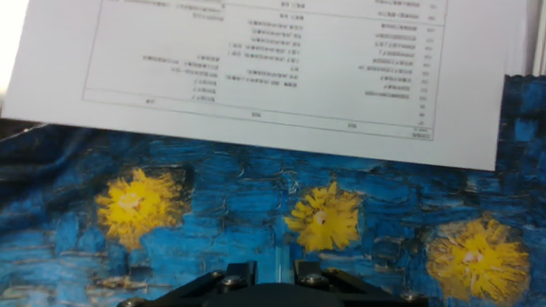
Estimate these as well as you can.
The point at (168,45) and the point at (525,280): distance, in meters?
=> 0.276 meters
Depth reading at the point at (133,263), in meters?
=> 0.287 meters
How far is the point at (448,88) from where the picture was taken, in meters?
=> 0.270 meters
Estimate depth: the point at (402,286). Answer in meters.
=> 0.280 meters
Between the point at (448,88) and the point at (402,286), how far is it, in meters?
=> 0.131 meters
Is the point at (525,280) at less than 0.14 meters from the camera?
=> no
